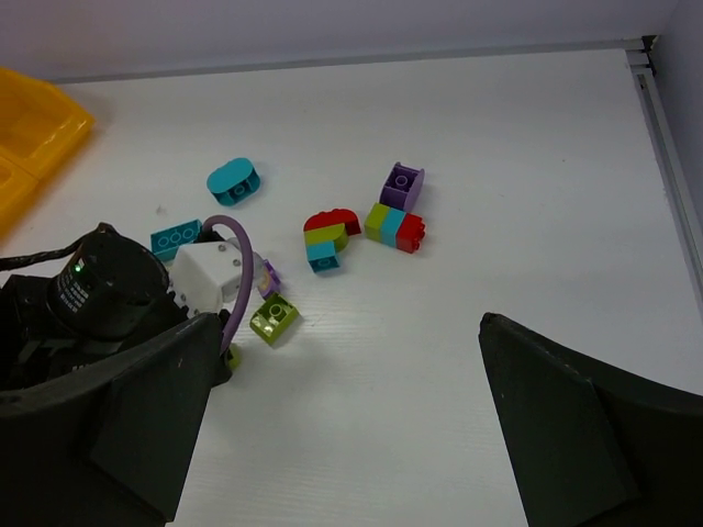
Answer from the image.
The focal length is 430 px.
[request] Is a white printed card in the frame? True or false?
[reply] False.
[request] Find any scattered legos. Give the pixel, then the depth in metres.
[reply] <328, 237>, 0.478 meters
